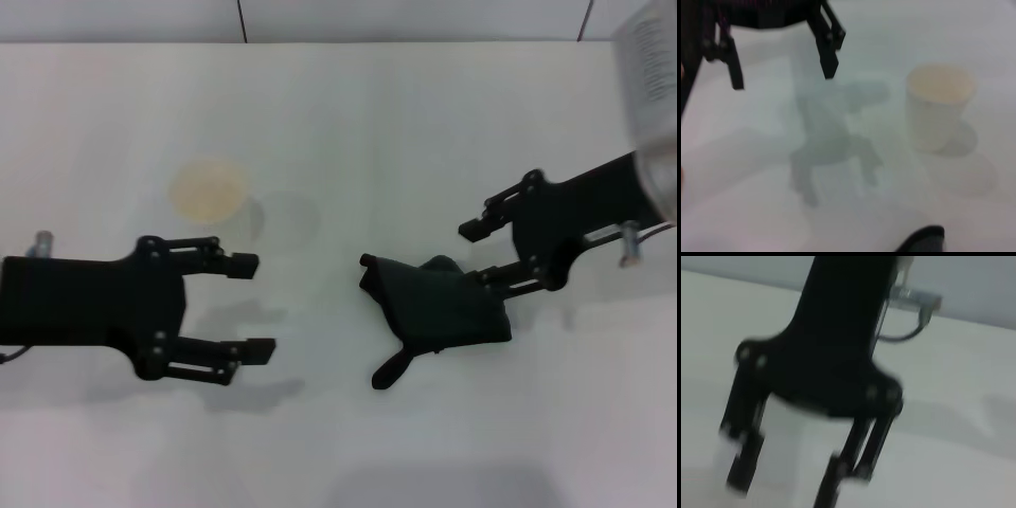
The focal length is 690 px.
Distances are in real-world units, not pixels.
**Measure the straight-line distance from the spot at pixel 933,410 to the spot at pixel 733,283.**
about 14.6 in

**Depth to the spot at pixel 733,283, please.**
about 35.9 in

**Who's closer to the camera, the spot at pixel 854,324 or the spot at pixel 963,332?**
the spot at pixel 854,324

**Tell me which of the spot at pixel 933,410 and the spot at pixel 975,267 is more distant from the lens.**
the spot at pixel 975,267

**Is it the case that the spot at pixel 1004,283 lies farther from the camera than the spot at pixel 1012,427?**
yes

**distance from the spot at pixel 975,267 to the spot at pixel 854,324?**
about 20.8 in

